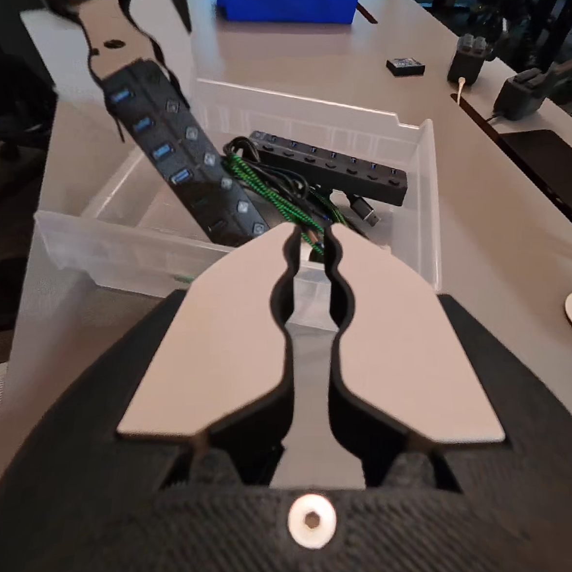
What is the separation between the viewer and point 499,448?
64 millimetres

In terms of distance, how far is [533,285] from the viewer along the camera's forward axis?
1.255 feet

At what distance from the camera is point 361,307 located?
92 mm

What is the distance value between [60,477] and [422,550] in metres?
0.052

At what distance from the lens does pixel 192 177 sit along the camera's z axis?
28.5 cm

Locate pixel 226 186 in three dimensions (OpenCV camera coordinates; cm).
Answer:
(-4.2, -7.7, 29.1)

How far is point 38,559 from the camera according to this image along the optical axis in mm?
56

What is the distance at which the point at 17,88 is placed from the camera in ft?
3.080

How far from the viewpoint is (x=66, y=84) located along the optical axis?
0.236 metres

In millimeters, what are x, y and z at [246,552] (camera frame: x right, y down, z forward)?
(-4, 32, 51)

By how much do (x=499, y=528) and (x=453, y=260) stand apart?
0.384m

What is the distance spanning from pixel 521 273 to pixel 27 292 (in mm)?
470

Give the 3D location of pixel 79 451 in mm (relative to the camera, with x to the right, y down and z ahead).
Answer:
(-32, 25, 67)

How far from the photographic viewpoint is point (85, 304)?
13.94 inches

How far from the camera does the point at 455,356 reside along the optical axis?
0.079 metres
